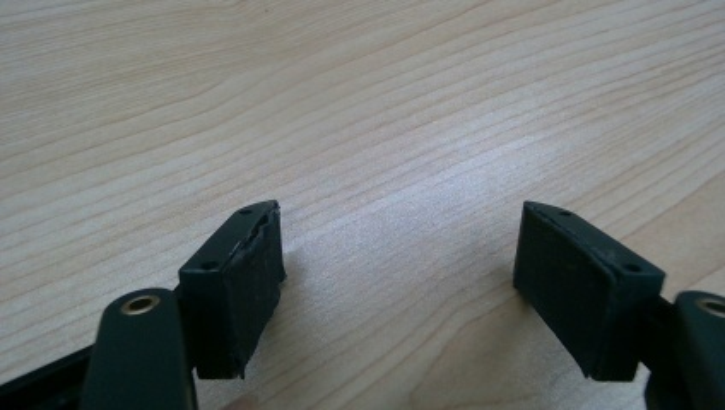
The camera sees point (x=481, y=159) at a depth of 0.127 m.
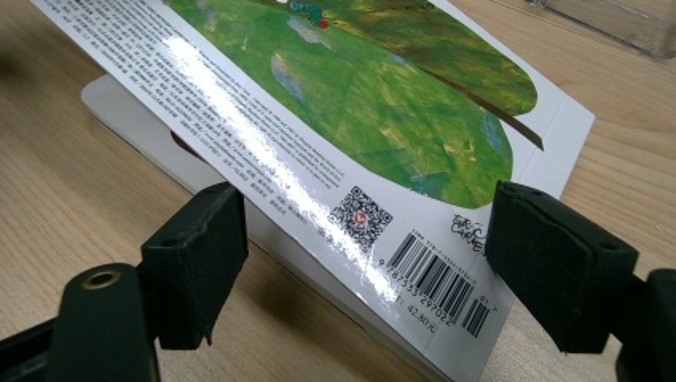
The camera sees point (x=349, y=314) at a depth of 0.108 m.
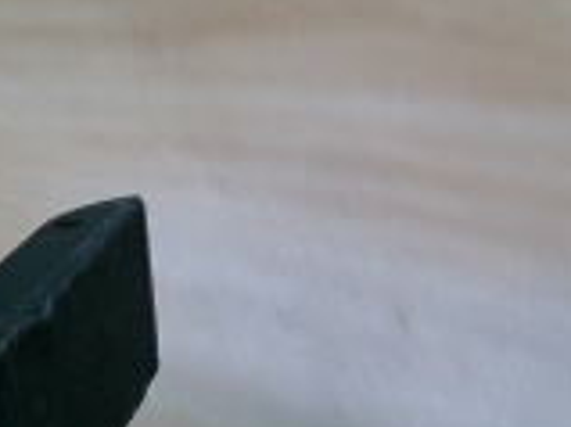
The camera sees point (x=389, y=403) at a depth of 0.127 m.
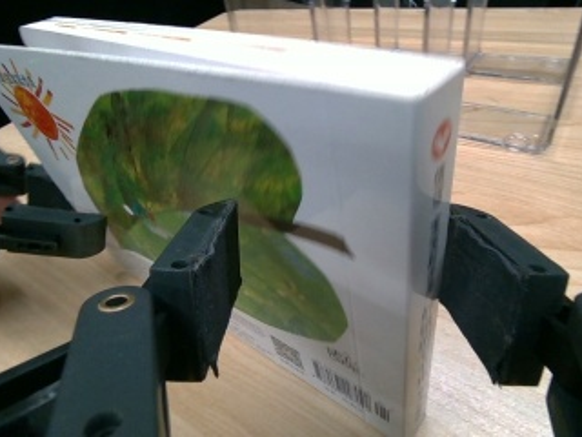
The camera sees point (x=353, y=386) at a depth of 0.128 m.
